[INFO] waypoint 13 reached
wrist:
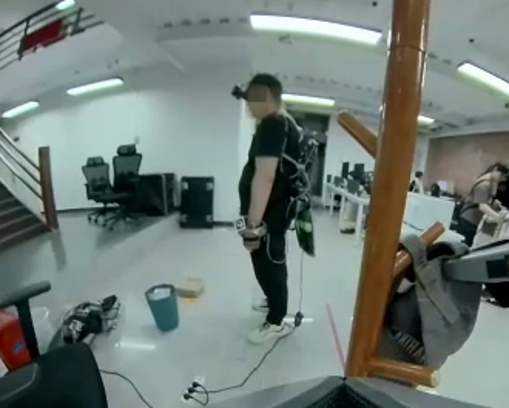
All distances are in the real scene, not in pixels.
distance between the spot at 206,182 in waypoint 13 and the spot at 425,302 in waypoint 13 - 14 feet.
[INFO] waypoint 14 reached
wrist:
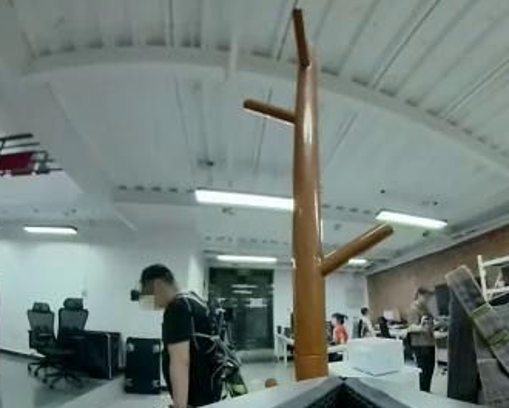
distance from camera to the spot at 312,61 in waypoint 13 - 12 feet.
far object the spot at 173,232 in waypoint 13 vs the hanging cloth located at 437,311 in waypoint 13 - The spot at 173,232 in waypoint 13.
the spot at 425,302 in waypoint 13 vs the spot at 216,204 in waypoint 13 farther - The spot at 216,204 in waypoint 13.
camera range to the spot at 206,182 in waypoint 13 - 14 feet.
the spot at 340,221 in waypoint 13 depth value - 14 feet.
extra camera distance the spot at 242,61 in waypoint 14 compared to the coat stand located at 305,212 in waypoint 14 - 4 feet.
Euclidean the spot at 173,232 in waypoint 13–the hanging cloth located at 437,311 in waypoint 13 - 14 feet.
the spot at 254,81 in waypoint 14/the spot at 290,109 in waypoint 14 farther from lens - The spot at 290,109 in waypoint 14.
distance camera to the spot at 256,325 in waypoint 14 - 16 feet.
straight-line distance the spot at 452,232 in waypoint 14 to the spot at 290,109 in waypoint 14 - 12 feet.
